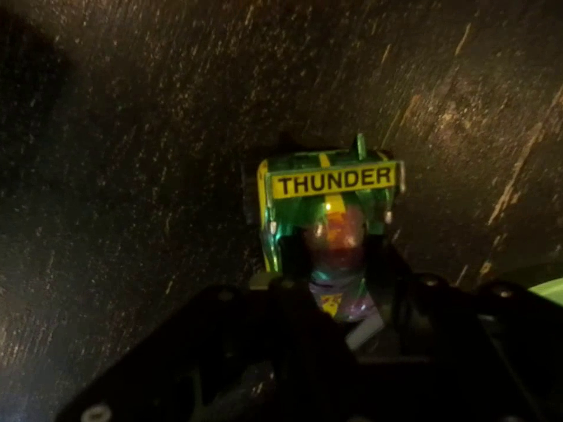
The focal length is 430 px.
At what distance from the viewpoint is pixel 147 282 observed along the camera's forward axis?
0.224 m

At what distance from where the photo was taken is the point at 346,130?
0.219 meters

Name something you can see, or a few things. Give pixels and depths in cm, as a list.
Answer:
- black table (114,129): 20.5 cm

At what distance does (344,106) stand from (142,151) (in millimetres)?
102

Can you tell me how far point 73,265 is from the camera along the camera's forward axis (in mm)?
218

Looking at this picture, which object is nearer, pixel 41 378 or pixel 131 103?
pixel 131 103

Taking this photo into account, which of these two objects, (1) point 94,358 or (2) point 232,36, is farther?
(1) point 94,358

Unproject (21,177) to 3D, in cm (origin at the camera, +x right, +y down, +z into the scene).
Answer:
(-12.7, -1.7, 20.5)

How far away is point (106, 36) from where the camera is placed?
0.195 metres

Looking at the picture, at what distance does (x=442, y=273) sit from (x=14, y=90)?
0.238 meters

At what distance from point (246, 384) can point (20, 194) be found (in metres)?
0.158

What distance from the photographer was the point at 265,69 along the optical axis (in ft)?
0.679

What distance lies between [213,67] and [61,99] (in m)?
0.074

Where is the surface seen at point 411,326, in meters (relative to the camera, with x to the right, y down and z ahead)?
(0.037, 0.034, 0.127)

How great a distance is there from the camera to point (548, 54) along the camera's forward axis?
0.728ft

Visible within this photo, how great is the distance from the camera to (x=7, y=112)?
7.77 inches

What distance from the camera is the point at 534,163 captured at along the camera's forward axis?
0.235 metres

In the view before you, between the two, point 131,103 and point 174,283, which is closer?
point 131,103
